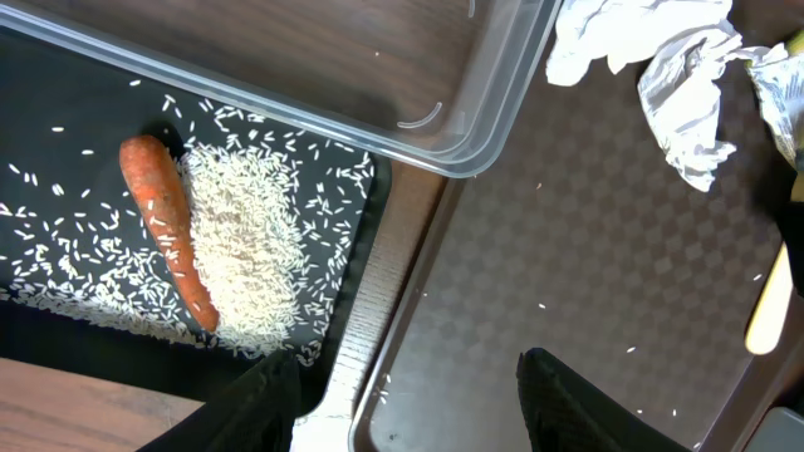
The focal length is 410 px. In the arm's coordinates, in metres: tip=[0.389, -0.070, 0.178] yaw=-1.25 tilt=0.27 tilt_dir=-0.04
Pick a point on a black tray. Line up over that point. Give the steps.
Black tray: at (65, 92)
Going straight down, the gripper lands at: (377, 222)
Gap right in the image ~ -0.184 m
Gap up in the image ~ 0.079 m
Image right, in the arm's axes = (cos(yaw), sin(yaw)) = (cos(-1.25), sin(-1.25)) = (0.315, -0.949)
Image up, in the arm's axes = (-sin(yaw), cos(yaw)) = (0.949, 0.315)
Move = gap right * image right + gap up * image up = -0.184 * (0.315, -0.949) + 0.079 * (0.949, 0.315) = (0.017, 0.200) m
New position = tip + move = (0.389, -0.070) + (0.017, 0.200) = (0.406, 0.130) m
Distance to move = sqrt(0.017**2 + 0.200**2) = 0.201 m
Lined up before moving (within 0.02 m)? 0.201 >= 0.02, so no
